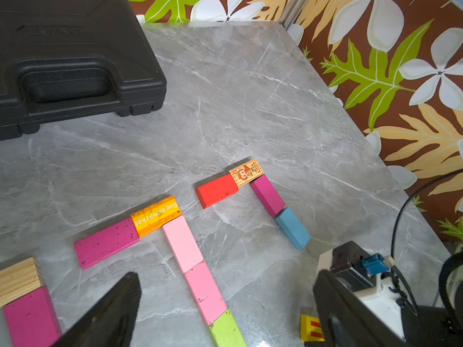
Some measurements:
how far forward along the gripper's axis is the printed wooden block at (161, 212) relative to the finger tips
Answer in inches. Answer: 6 inches
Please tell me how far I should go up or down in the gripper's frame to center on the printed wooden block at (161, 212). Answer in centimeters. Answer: down by 9 centimeters
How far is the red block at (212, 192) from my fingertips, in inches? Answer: 9 inches
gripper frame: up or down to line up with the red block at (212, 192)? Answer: down
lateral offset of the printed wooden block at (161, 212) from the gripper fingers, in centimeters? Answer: left by 8 centimeters
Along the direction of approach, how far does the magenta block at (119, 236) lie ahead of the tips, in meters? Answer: 0.12 meters
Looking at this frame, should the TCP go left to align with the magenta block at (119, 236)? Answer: yes
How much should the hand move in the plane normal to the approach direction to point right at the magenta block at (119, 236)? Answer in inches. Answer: left by 5 inches, down by 4 inches
